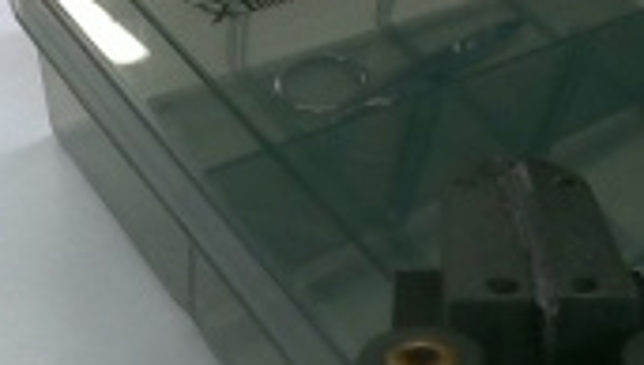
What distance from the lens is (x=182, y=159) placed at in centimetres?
13.1

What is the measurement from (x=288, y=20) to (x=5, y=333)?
0.336ft

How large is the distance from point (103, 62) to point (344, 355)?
7.5 cm

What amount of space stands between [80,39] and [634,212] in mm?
132

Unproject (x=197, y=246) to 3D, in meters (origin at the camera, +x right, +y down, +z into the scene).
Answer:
(-0.019, 0.010, 0.131)

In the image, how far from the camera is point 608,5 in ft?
0.873

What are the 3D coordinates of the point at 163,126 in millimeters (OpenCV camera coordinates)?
(-25, -9, 136)

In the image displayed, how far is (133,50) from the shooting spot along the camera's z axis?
148mm

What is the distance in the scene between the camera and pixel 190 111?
0.142 metres

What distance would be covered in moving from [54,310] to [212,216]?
51mm

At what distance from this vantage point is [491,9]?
9.98 inches

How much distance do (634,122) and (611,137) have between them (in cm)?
1.1

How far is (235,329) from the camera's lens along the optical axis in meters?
0.143

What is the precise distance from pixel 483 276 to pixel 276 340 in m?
0.046

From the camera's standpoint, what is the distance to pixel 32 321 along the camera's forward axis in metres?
0.157

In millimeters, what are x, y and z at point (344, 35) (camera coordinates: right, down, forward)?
(7, -41, 230)

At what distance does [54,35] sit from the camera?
0.507 feet

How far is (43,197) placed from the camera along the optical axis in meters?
0.178
